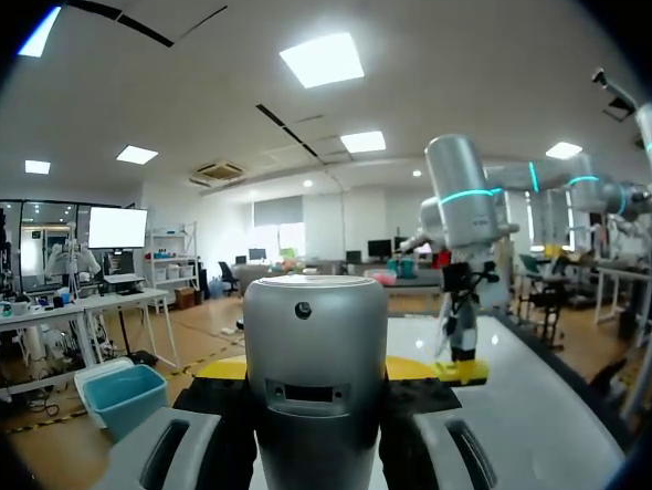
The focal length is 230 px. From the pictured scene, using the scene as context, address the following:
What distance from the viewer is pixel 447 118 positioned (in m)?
2.413

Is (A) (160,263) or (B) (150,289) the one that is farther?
(A) (160,263)

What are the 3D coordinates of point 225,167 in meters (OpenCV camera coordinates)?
(-1.820, -1.440, 3.858)

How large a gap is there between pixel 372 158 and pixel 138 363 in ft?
14.451

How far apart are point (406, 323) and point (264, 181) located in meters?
4.509

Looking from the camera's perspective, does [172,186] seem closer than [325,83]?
No

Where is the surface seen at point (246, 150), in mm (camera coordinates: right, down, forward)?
(-1234, -1497, 3342)

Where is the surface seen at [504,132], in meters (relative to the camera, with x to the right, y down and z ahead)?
(2.566, -1.666, 2.344)

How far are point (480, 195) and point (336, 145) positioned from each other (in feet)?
11.472

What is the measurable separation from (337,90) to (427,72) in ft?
3.064

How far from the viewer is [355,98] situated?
220.1cm

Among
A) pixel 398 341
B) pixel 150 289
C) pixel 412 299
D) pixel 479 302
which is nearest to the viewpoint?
pixel 479 302

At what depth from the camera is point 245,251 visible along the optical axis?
19.838ft

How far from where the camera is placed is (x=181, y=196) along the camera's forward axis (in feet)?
14.604

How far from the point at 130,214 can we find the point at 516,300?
15.411ft

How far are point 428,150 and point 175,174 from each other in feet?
15.287

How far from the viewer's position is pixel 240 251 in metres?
5.881

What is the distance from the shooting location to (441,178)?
0.331 metres

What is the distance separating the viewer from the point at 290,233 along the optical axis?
5.487 m

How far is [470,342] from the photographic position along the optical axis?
268mm

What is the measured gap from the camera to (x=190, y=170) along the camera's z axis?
3.683m

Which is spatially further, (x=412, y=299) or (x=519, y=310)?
(x=412, y=299)

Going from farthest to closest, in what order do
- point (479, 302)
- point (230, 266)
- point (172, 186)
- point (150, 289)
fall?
point (230, 266) → point (172, 186) → point (150, 289) → point (479, 302)
